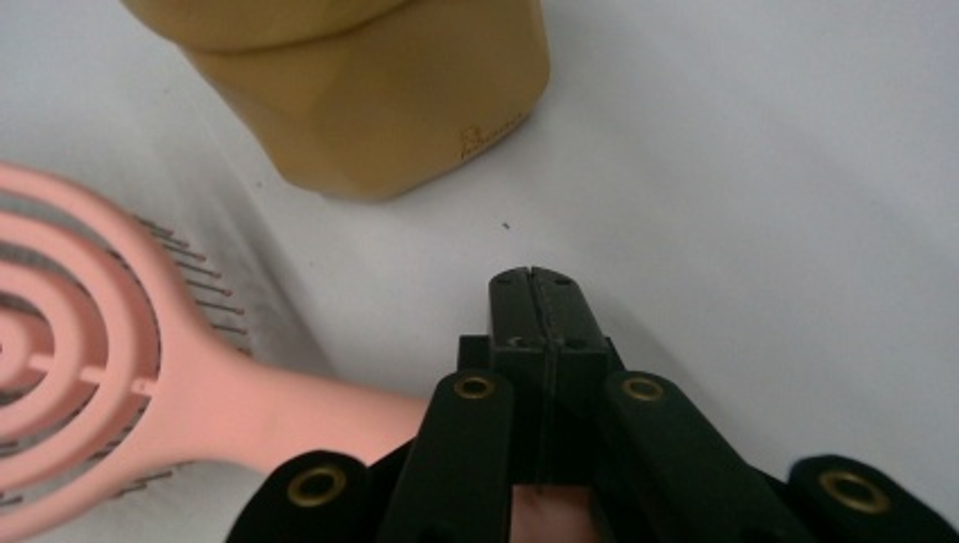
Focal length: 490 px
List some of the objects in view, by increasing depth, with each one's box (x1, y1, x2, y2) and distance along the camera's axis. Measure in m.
1. mustard yellow pot: [124, 0, 550, 199], 0.091 m
2. pink hair brush: [0, 163, 423, 541], 0.096 m

